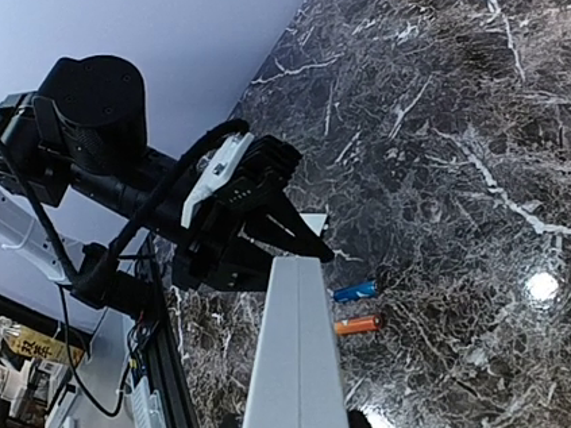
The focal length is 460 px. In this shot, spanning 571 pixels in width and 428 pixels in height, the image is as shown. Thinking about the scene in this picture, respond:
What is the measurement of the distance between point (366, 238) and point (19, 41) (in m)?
0.699

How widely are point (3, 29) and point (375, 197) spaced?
71.0 centimetres

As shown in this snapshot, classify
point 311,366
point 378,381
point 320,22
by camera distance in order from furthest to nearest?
1. point 320,22
2. point 378,381
3. point 311,366

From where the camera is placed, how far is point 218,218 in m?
0.300

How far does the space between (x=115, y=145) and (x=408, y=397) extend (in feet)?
0.784

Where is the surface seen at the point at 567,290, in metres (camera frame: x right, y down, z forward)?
(0.149, 0.042, 0.212)

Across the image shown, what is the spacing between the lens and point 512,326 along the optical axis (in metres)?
0.232

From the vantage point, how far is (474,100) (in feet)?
1.092

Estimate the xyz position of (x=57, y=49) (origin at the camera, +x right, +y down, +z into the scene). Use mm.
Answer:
(-404, -287, 713)

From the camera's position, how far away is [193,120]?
32.99 inches

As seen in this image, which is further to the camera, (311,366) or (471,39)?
(471,39)

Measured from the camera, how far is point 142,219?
1.028 ft

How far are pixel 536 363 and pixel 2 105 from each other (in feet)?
1.373

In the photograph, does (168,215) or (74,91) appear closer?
(74,91)

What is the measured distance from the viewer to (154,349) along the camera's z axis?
0.618m

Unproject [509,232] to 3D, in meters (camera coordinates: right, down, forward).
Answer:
(0.137, 0.012, 0.260)

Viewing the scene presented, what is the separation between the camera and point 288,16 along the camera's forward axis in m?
0.830

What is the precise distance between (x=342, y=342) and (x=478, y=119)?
196mm

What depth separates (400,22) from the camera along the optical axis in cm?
47.9

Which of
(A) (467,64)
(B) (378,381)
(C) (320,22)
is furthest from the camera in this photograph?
(C) (320,22)

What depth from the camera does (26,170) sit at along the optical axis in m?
0.305

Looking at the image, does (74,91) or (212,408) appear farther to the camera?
(212,408)

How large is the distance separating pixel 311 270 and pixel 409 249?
0.592ft
